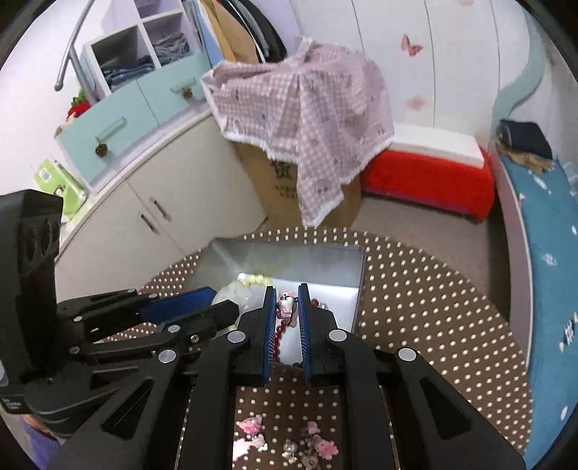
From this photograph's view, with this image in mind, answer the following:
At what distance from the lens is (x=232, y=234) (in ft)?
3.683

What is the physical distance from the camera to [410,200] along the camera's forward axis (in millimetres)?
1102

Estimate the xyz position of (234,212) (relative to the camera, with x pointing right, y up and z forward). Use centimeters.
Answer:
(-25.0, 14.7, 109.8)

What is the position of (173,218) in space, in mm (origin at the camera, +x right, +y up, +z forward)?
(-444, 92, 812)

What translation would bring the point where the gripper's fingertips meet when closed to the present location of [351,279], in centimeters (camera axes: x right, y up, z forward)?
(5.9, 0.2, 6.5)

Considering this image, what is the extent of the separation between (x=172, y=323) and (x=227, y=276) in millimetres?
127

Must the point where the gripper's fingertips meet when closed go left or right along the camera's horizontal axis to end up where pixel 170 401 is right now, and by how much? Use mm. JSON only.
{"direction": "left", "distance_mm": 36}

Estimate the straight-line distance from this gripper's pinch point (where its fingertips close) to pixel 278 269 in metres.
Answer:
0.092

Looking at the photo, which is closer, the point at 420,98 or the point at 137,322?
the point at 137,322

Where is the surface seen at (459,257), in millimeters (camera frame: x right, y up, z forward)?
(876, -81, 866)

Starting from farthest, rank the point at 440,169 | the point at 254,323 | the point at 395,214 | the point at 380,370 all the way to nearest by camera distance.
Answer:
the point at 395,214, the point at 440,169, the point at 254,323, the point at 380,370

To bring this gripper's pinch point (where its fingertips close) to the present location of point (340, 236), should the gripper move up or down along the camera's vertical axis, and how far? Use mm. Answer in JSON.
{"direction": "up", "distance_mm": 42}

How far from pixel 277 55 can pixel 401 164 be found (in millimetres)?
908

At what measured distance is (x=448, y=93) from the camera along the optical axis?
2.527 ft

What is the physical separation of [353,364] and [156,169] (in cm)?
86.2

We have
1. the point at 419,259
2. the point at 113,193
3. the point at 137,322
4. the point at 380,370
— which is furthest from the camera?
the point at 113,193

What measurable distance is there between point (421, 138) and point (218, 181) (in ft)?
3.437

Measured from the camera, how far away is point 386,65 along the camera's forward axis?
85.9cm

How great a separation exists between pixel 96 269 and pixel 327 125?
3.116 ft

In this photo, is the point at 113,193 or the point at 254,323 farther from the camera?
the point at 113,193

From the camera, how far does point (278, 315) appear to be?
0.399 feet

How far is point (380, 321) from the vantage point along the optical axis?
0.181 metres

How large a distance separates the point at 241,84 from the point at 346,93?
403mm

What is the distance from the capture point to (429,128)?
97.7cm

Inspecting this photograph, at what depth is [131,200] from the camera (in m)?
0.649

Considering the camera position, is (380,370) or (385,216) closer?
(380,370)

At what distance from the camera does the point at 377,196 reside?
50.77 inches
